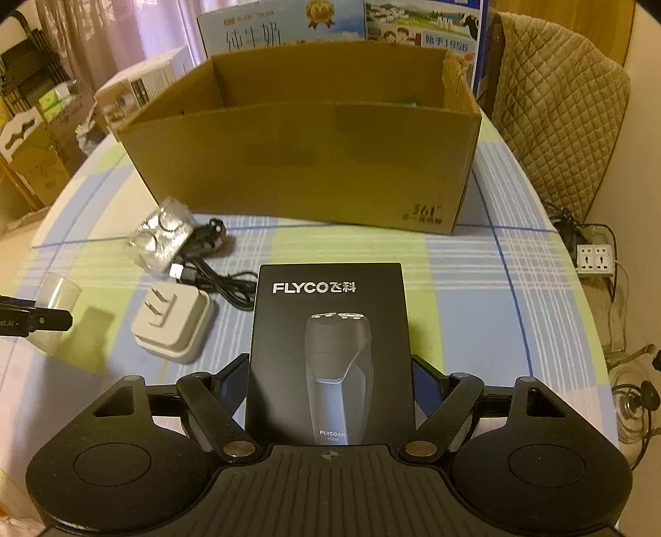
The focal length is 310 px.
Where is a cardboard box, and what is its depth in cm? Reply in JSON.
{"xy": [352, 131], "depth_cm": 20.6}
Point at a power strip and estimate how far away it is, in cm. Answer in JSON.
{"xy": [595, 260], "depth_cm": 52.6}
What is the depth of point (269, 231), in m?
0.302
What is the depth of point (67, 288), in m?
0.207
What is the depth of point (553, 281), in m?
0.241
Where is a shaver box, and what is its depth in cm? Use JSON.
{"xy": [329, 351], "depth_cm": 12.6}
